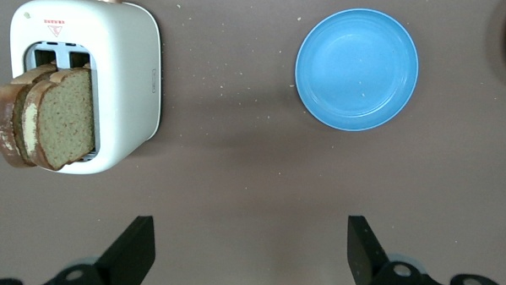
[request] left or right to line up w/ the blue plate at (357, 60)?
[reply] For the blue plate at (357, 60), it's right.
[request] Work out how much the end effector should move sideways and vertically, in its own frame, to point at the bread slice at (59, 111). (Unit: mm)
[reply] In the end effector's frame, pointing the fingers straight at the bread slice at (59, 111) calls for a shift of 227 millimeters to the left and 31 millimeters up.
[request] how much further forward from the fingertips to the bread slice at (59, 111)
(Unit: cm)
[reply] About 19.9 centimeters, forward only.
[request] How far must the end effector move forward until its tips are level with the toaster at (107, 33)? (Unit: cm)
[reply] 23.6 centimeters or so.
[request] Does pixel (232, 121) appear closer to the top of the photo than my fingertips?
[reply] Yes.
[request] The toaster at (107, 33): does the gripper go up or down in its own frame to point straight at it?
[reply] For pointing at the toaster at (107, 33), the required vertical shift in the end effector's frame is up.
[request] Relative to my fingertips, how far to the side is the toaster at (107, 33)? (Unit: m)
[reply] Roughly 0.188 meters to the left for the toaster at (107, 33).
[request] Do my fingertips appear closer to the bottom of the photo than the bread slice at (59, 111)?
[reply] Yes.
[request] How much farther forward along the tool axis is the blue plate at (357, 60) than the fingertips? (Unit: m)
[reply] Close to 0.386 meters.
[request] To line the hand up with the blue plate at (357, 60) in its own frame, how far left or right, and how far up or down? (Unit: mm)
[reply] To center the blue plate at (357, 60) on the tool axis, the gripper moves 149 millimeters to the right and 91 millimeters up.
